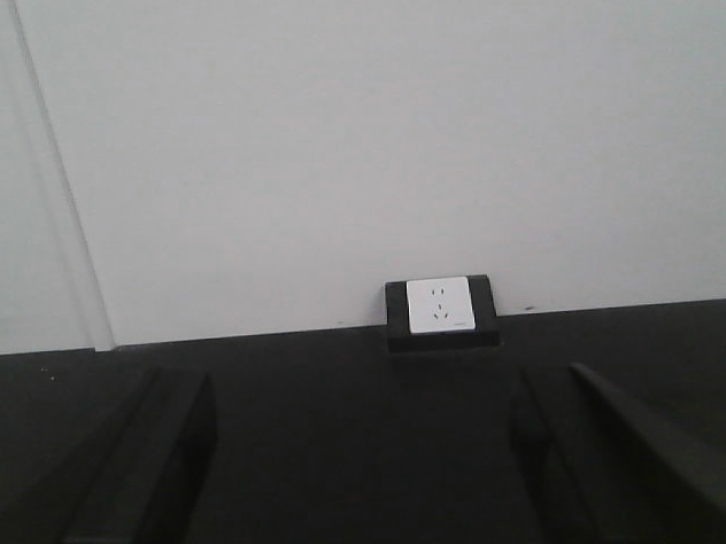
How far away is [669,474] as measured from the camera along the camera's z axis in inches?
2.92

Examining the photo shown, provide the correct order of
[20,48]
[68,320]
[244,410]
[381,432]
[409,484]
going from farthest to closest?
[68,320] → [20,48] → [244,410] → [381,432] → [409,484]

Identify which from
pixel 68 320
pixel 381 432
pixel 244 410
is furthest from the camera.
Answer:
pixel 68 320

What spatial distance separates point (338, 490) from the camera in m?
0.542

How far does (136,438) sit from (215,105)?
2.360ft

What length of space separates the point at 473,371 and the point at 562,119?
0.344 metres

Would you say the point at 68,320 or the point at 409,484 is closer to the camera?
the point at 409,484

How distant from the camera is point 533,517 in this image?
48.6 centimetres

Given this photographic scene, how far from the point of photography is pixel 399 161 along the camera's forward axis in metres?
0.763

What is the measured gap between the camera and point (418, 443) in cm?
59.1

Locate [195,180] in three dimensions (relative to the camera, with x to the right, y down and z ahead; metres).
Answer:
(-0.233, -0.128, 0.789)

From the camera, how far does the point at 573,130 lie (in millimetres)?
737

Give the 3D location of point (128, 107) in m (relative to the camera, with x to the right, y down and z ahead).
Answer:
(-0.314, -0.221, 0.756)

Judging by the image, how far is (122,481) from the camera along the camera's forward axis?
8.3 cm

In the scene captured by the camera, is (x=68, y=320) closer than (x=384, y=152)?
No

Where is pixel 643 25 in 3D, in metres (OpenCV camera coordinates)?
(0.343, -0.302, 0.689)

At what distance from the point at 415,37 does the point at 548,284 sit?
38.8 centimetres

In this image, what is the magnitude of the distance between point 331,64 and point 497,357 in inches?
17.02

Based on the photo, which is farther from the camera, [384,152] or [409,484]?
[384,152]

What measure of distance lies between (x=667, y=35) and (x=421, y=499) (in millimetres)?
615

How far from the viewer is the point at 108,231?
82.3 centimetres

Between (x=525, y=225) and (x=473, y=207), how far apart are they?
7.7 cm

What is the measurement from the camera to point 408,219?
2.604ft
